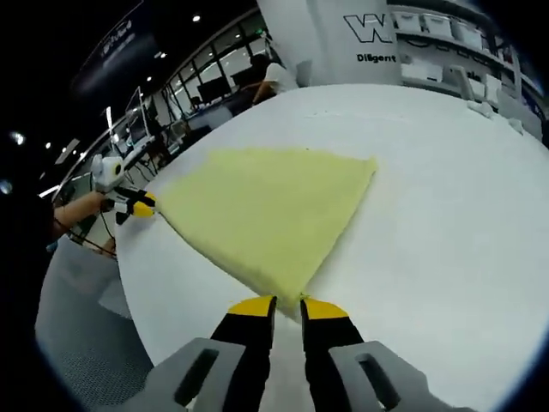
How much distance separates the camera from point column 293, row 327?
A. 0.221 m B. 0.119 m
B
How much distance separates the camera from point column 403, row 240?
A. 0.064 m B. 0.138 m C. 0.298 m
B
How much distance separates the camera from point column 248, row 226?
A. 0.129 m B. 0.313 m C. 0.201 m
C
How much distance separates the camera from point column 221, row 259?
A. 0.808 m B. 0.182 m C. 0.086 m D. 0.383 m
B
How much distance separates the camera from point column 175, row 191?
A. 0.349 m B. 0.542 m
A
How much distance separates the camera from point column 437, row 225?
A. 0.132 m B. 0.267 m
A
